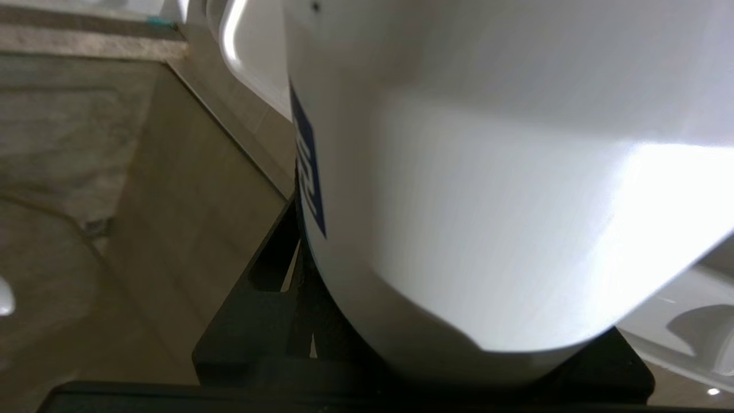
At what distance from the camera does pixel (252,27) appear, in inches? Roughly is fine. 9
